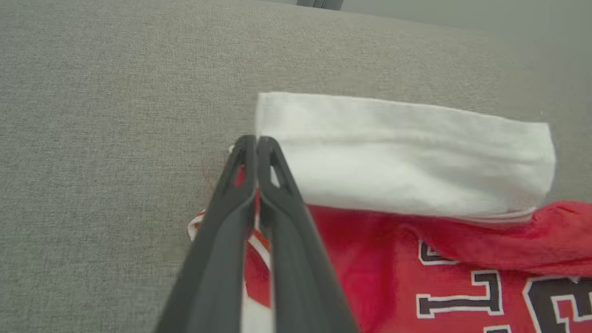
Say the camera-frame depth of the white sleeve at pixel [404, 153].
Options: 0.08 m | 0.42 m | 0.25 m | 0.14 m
0.14 m
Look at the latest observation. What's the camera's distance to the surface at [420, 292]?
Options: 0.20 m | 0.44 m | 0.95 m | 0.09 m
0.20 m
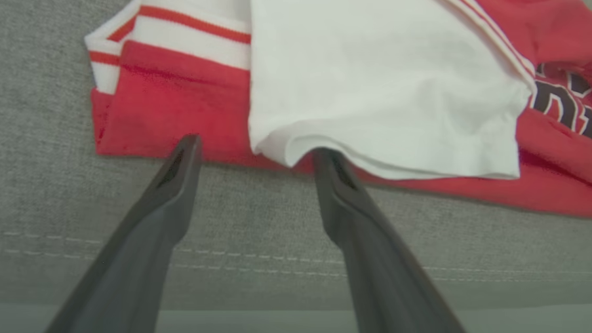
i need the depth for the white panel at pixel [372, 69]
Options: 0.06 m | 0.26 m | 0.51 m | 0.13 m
0.13 m
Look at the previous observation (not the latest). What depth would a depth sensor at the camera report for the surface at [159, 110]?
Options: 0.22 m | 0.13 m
0.22 m
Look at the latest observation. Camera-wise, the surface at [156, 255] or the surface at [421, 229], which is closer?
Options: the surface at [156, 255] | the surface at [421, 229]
the surface at [156, 255]
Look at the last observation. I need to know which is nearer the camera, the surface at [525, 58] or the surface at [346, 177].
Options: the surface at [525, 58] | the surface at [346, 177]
the surface at [346, 177]
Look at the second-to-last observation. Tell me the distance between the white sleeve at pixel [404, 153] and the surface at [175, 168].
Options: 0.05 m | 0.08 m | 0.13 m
0.13 m
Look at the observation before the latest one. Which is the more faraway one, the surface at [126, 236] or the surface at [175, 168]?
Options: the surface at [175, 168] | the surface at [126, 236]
the surface at [175, 168]
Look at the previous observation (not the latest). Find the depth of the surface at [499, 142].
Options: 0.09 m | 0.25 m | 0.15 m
0.15 m
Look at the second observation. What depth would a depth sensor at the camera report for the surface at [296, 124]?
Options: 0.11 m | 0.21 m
0.11 m
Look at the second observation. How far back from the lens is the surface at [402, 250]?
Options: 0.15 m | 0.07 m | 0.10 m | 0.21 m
0.07 m
